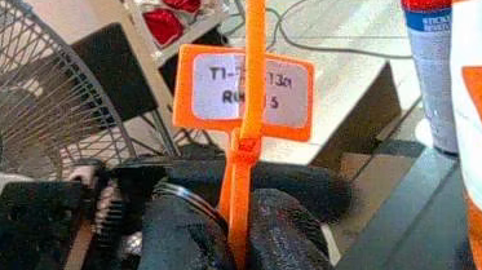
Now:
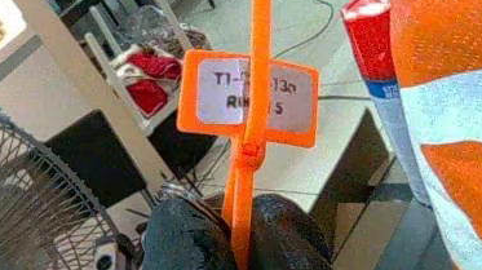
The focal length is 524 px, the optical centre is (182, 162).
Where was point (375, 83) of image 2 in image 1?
[416, 13]
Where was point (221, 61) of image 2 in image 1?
moved
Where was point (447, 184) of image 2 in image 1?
out of view
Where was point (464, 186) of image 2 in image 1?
out of view
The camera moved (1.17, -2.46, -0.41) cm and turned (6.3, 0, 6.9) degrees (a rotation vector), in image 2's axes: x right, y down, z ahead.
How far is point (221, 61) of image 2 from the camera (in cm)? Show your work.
Same point in image 1: it moved, so can't triangulate
Depth by eye ≈ 10.1 cm
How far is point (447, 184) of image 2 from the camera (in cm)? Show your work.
Same point in image 1: out of view, so can't triangulate
Depth by eye ≈ 24.5 cm
